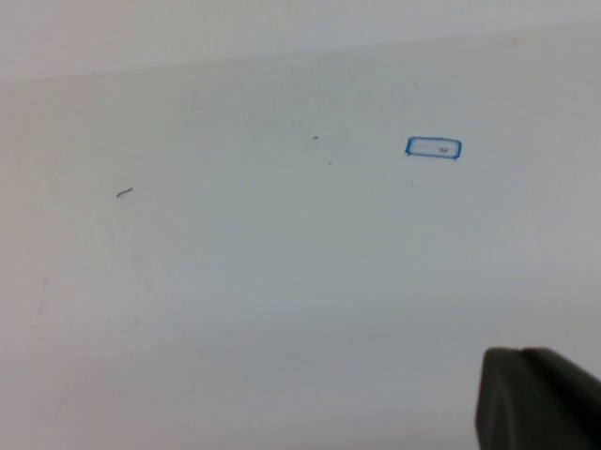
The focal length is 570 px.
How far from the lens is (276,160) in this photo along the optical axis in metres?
0.419

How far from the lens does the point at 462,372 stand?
27.4cm

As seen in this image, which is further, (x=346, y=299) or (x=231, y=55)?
(x=231, y=55)

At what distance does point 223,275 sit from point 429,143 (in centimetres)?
18.3

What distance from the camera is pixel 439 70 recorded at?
0.485 metres

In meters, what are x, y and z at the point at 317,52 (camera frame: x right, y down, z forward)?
(0.023, -0.166, 0.528)

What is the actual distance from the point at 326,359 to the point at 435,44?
1.136 feet

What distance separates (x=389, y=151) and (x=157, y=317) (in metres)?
0.203

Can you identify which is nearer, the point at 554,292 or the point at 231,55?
the point at 554,292

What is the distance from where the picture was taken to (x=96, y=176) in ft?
1.395

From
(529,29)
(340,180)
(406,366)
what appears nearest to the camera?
(406,366)

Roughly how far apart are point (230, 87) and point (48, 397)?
30.7cm

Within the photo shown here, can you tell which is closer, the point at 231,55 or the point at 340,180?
the point at 340,180

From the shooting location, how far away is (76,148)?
1.491 feet

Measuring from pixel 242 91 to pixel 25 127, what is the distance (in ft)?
0.609

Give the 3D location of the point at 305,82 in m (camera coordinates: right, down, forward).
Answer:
(0.011, -0.130, 0.494)

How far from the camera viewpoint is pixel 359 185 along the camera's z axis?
0.388 metres

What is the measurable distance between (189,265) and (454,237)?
0.162m

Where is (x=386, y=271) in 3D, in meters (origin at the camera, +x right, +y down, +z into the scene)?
(0.054, 0.023, 0.329)

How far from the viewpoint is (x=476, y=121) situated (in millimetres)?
427

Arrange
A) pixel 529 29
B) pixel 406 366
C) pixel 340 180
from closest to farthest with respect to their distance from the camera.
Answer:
pixel 406 366, pixel 340 180, pixel 529 29

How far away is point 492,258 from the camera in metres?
0.328

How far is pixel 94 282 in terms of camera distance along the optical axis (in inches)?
13.55
